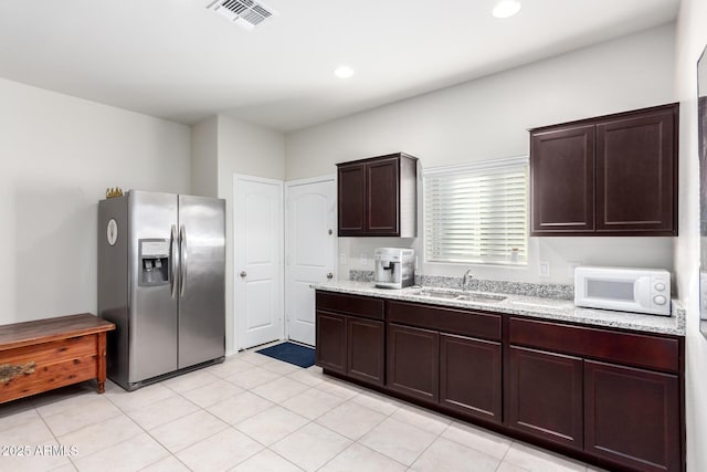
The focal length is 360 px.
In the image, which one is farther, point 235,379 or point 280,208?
point 280,208

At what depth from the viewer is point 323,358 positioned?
3629 millimetres

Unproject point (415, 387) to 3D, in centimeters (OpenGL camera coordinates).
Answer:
(51, -124, -294)

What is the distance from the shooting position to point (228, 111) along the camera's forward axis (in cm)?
410

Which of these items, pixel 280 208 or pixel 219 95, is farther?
pixel 280 208

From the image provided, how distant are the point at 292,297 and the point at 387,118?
260cm

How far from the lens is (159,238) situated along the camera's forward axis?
3443mm

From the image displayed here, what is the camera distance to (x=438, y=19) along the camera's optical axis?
240 centimetres

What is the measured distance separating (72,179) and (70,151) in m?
0.28

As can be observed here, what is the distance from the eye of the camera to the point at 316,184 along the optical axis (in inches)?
180

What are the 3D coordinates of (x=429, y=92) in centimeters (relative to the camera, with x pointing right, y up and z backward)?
(76, 144, -358)

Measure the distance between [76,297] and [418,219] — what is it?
360 centimetres

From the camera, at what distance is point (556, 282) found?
2828mm

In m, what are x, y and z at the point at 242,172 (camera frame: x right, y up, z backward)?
(-1.37, 0.77, -4.41)

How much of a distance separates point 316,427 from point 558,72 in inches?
131

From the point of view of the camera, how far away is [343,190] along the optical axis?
3834 millimetres

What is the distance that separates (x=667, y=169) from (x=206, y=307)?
4.01 meters

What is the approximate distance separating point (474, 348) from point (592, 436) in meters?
0.82

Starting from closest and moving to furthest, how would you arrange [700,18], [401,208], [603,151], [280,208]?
1. [700,18]
2. [603,151]
3. [401,208]
4. [280,208]

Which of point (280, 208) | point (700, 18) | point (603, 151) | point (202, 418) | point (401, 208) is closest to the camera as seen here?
point (700, 18)

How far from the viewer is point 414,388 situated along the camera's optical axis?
2.95 m

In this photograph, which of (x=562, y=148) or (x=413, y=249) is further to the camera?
(x=413, y=249)

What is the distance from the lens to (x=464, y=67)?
10.1 feet
